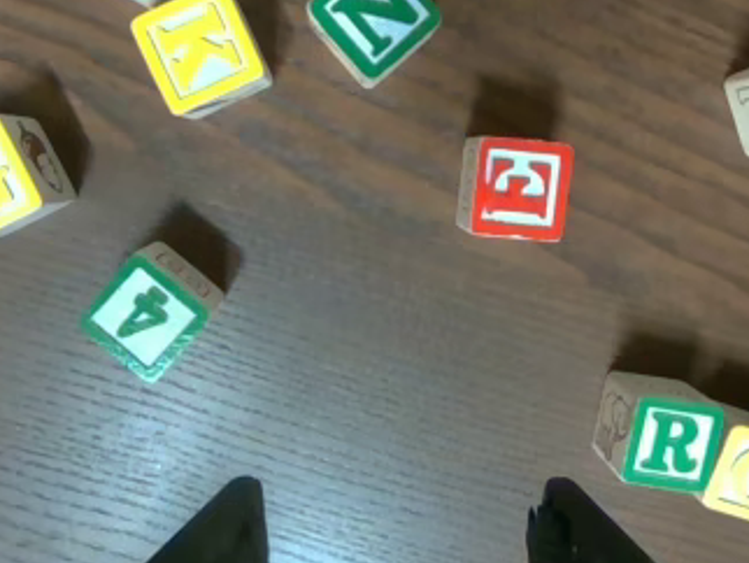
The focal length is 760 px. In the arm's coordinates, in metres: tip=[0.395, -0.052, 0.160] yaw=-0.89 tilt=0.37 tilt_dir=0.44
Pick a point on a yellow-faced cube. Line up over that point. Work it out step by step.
Yellow-faced cube: pixel (210, 70)
Where the gripper would land: (345, 302)
Offset right in the picture ≈ -0.041 m
Offset up in the picture ≈ 0.073 m
Picture right, in the arm's axes = (cos(yaw), sin(yaw)) = (cos(-0.89), sin(-0.89)) = (0.629, -0.777)
Picture up, in the arm's axes = (-sin(yaw), cos(yaw)) = (0.777, 0.629)
Move = offset right · picture right + offset up · picture up = -0.041 · (0.629, -0.777) + 0.073 · (0.777, 0.629) = (0.031, 0.078) m
Goal = tip + move = (0.395, -0.052) + (0.031, 0.078) = (0.426, 0.026) m
Distance to move = √(0.031² + 0.078²) = 0.084 m
Lined up before the move (within 0.02 m)? 0.084 ≥ 0.02, so no
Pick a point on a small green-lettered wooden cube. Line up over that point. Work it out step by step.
Small green-lettered wooden cube: pixel (152, 310)
Where the gripper would land: (345, 302)
Offset right in the picture ≈ -0.059 m
Offset up in the picture ≈ 0.002 m
Picture right, in the arm's axes = (cos(yaw), sin(yaw)) = (cos(-0.89), sin(-0.89)) = (0.629, -0.777)
Picture up, in the arm's axes = (-sin(yaw), cos(yaw)) = (0.777, 0.629)
Move = offset right · picture right + offset up · picture up = -0.059 · (0.629, -0.777) + 0.002 · (0.777, 0.629) = (-0.036, 0.047) m
Goal = tip + move = (0.395, -0.052) + (-0.036, 0.047) = (0.359, -0.005) m
Distance to move = √((-0.036)² + 0.047²) = 0.059 m
Lined up before the move (within 0.02 m)? 0.059 ≥ 0.02, so no
